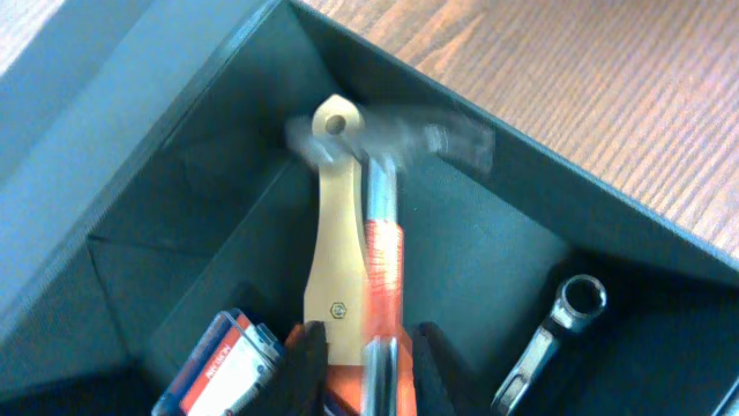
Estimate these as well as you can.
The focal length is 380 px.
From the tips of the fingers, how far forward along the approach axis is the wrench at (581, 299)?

5.3 centimetres

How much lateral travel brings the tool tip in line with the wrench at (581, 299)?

Right 8.9 centimetres

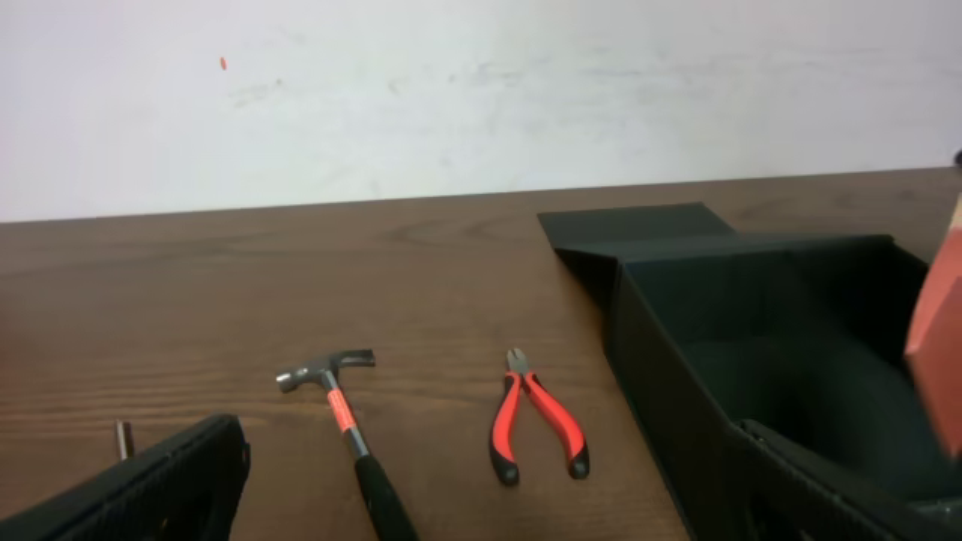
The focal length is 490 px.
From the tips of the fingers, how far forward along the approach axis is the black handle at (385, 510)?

10.1 centimetres

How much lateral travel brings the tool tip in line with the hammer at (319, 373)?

Left 11.6 centimetres

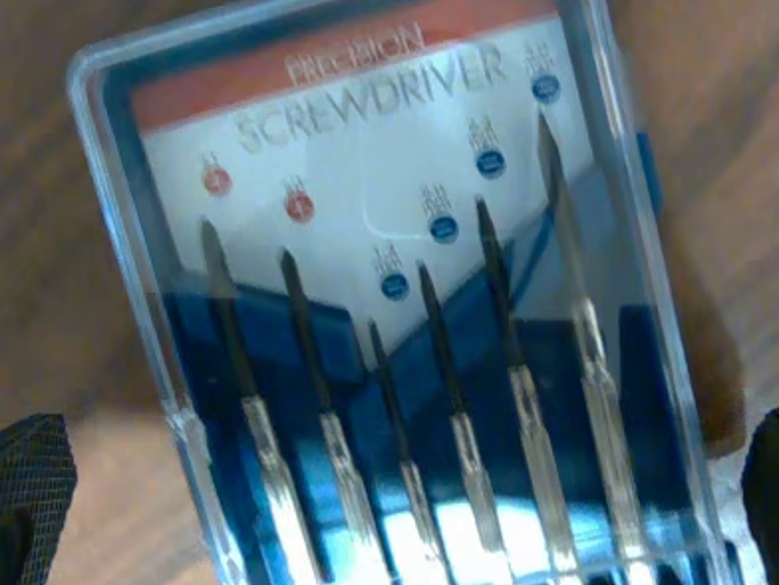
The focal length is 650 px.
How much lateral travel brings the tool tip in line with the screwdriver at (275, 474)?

Left 1.5 centimetres

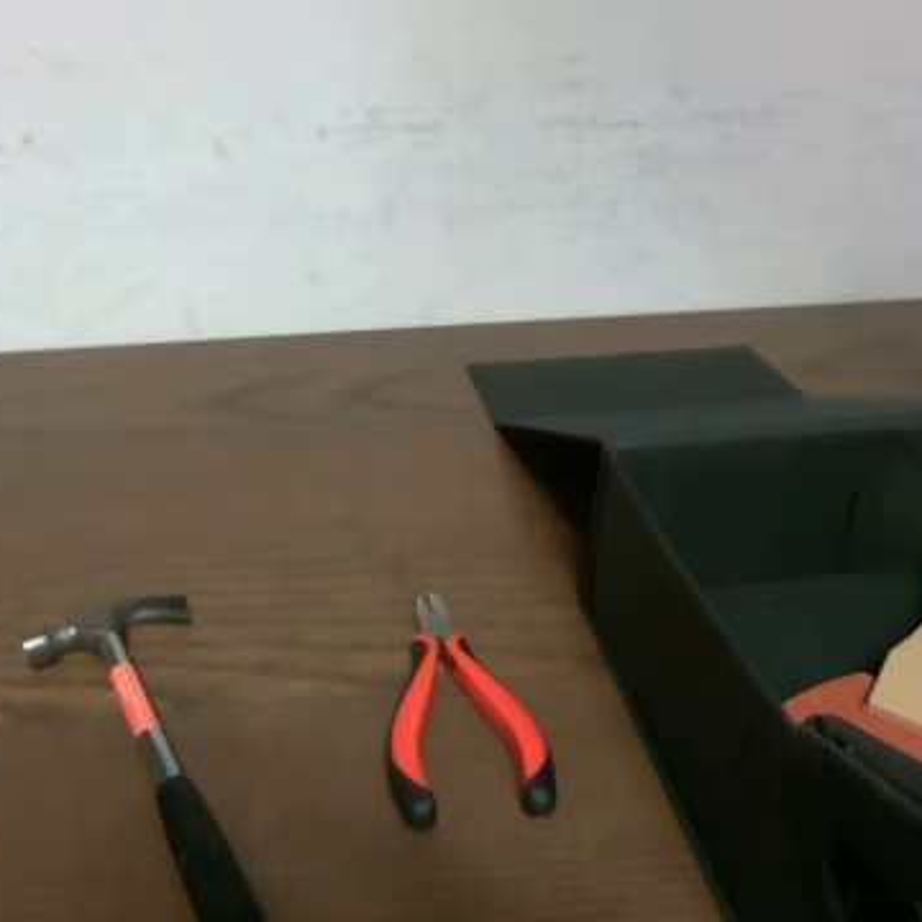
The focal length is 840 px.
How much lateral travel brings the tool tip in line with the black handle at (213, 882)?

Left 4.9 centimetres

